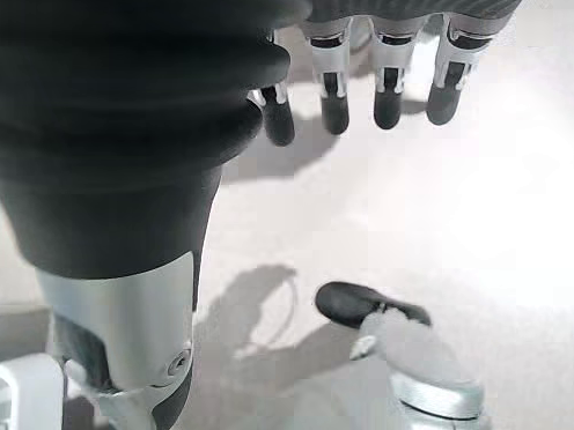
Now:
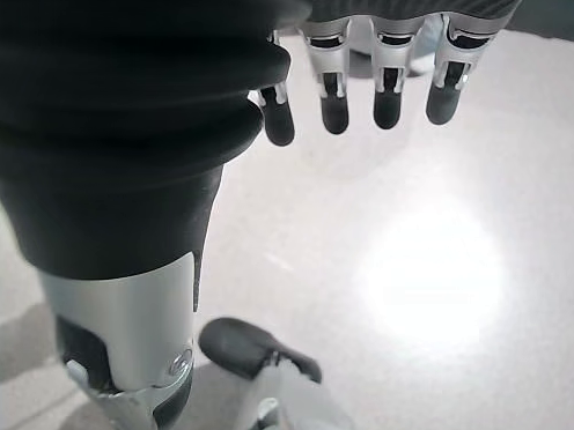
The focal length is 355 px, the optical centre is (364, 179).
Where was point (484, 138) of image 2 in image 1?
[506, 63]
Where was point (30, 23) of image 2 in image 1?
on the gripper
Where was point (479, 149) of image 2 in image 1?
[506, 77]
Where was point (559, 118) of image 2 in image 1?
out of view
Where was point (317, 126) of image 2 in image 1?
hidden
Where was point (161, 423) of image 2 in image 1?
on the gripper
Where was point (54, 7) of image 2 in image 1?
on the gripper
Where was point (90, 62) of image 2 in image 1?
on the gripper
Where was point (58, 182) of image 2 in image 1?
on the gripper
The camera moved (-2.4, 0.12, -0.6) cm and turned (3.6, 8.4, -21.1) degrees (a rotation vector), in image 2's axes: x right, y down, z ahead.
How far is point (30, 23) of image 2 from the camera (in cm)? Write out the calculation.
Same point in image 1: it moves with the camera, so can't triangulate
Estimated depth ≈ 3.8 cm
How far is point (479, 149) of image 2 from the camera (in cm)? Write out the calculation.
Same point in image 1: (506, 77)
Lens distortion: small
Corrected for the turn = (506, 77) rotated by (-3.6, -8.4, 21.1) degrees = (470, 150)
Shift in x = 470 − 479 = -9 px, too small to triangulate
Estimated depth ≈ 74.5 cm
